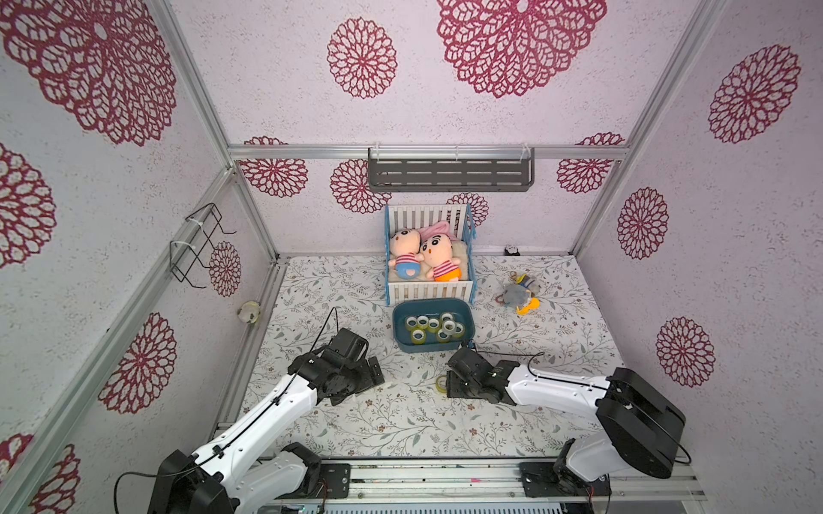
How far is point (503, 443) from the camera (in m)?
0.81
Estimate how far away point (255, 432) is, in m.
0.46
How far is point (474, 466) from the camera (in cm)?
78.9
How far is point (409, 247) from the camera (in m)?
1.08
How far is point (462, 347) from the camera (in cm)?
72.3
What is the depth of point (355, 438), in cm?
82.0
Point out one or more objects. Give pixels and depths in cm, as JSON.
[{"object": "small yellow white plush ball", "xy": [250, 311], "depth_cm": 104.7}, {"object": "plush doll blue shorts", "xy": [405, 247], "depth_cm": 108.2}, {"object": "plush doll orange shorts", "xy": [437, 252], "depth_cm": 104.2}]
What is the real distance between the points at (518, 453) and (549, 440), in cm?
9.1
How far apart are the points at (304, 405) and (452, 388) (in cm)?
38.5
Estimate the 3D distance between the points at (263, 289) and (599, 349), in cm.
117.0
